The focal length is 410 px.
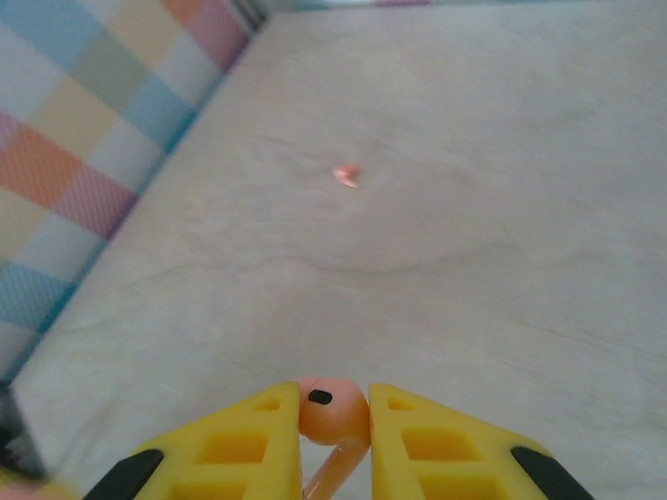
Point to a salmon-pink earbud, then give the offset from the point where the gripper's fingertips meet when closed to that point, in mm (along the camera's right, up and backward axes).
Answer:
[332, 413], offset (-1, 1, 8)

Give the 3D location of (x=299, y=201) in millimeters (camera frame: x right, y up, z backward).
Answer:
(-32, 56, -459)

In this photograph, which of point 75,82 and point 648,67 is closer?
point 648,67

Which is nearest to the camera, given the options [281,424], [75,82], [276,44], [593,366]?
[281,424]

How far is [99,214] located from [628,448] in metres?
0.702

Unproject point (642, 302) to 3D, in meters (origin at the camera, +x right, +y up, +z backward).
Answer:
(0.206, -0.033, -0.266)

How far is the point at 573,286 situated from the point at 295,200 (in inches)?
11.29

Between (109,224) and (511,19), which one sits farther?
(109,224)

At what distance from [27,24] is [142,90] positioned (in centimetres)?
15.5

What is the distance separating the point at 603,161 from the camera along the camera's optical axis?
1.039ft

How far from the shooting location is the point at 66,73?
55.8cm

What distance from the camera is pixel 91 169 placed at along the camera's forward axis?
618 millimetres

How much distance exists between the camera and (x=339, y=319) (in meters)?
0.370

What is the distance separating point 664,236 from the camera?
0.276 m

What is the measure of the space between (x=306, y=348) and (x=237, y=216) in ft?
0.674

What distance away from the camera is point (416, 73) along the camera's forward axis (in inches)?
18.06

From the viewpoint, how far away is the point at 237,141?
1.877 ft

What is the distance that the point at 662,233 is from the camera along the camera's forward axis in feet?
0.909
